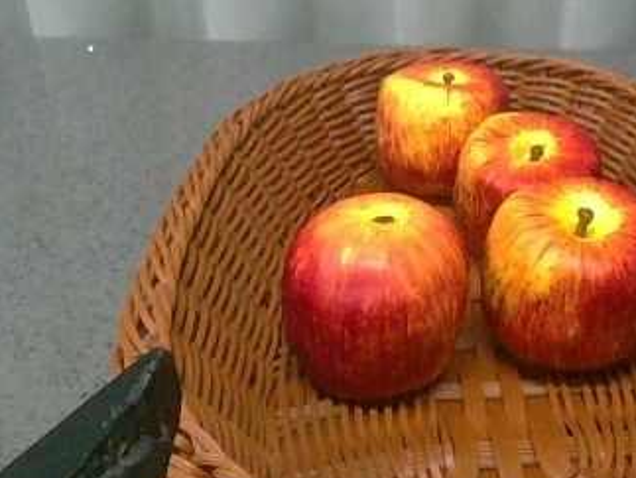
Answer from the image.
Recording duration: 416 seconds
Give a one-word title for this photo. Apples
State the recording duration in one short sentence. The recording duration is 416 seconds.
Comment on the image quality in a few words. Slightly grainy and soft, but clear enough.
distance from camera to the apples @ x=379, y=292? 25.6 centimeters.
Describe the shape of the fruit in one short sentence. They are roundish with slightly flattened tops.
